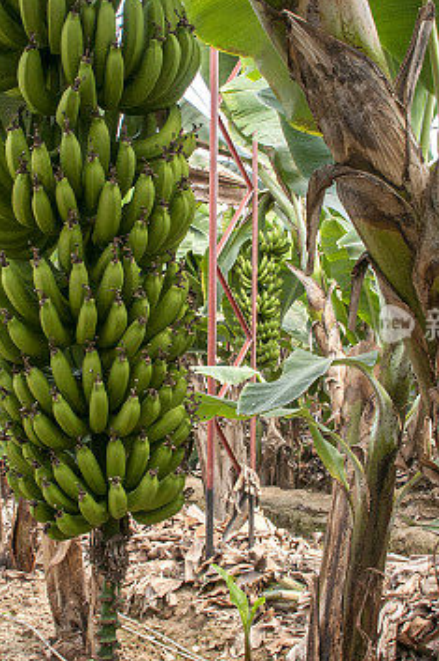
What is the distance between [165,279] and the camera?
1739 mm

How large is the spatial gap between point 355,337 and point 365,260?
129 centimetres

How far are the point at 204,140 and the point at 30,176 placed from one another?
189 inches

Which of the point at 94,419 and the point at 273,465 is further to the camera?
the point at 273,465

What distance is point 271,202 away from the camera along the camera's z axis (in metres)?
5.46

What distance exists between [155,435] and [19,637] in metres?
3.37

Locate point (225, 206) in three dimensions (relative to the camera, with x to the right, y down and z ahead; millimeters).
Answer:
(45, -1099, 8018)

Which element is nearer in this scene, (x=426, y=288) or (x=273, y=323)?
(x=426, y=288)

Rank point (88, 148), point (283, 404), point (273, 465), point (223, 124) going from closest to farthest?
1. point (88, 148)
2. point (283, 404)
3. point (223, 124)
4. point (273, 465)

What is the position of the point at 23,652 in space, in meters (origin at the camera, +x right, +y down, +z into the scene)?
(-0.97, 1.58, 4.42)

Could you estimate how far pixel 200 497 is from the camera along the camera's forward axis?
8.82m

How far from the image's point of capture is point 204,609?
16.2 ft

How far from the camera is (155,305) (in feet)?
5.66

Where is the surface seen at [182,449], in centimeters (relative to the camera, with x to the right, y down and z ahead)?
(-8, 24, 180)

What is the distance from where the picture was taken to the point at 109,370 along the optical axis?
164cm

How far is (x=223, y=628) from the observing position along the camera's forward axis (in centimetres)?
476

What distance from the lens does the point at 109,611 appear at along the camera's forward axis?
1617 mm

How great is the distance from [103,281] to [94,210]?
0.13m

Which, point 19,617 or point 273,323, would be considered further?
point 273,323

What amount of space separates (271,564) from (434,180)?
3.72m

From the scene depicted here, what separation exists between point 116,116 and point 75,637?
3.38 metres

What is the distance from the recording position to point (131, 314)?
1.66m

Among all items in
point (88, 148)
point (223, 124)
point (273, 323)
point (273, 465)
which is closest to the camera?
point (88, 148)
